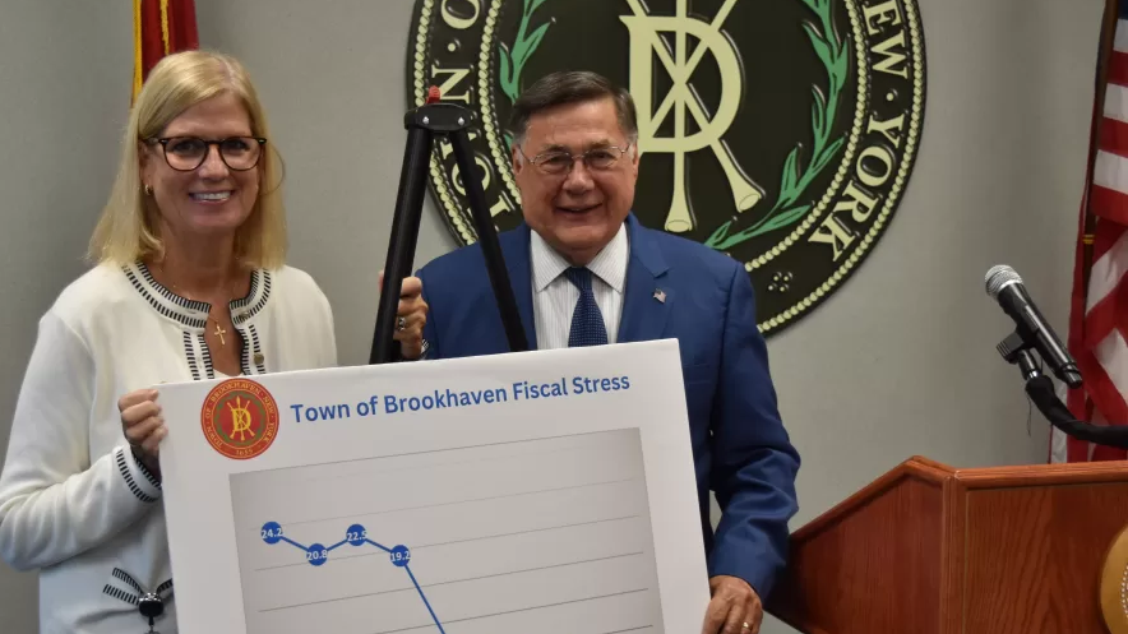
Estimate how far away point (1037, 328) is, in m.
1.436
